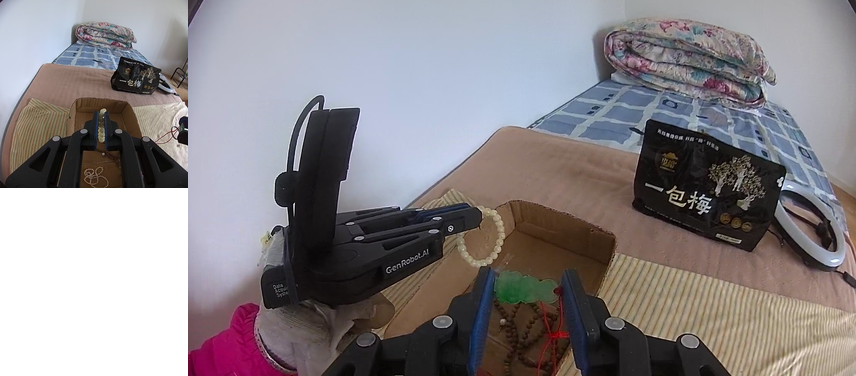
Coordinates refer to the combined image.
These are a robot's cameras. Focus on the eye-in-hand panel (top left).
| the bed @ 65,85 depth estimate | 365 millimetres. |
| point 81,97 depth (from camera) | 334 millimetres. |
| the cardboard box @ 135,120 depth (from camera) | 219 millimetres. |
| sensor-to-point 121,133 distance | 75 millimetres. |
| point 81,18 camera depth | 1016 millimetres. |
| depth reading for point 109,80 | 442 millimetres. |
